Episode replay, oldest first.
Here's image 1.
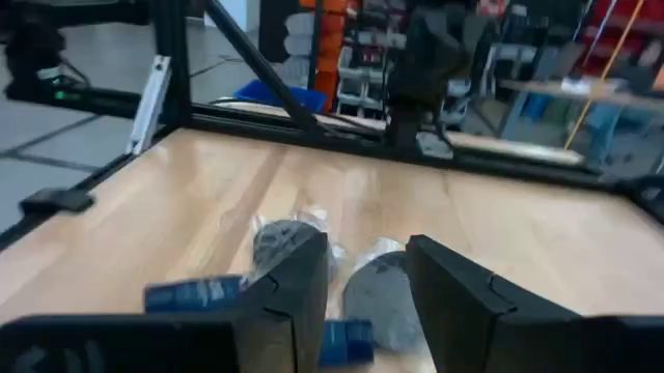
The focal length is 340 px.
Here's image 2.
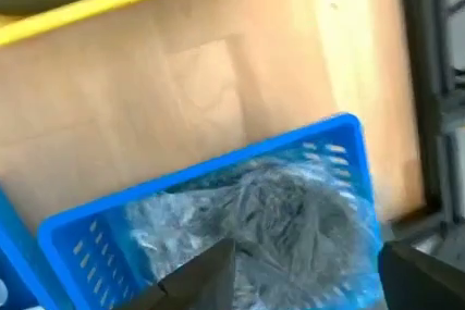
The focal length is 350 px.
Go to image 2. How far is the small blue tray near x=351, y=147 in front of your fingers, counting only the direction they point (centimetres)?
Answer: 8.6
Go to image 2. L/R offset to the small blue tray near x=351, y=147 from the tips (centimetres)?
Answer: 3.1 right
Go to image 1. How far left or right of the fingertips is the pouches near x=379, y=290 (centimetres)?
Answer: 2.7 right
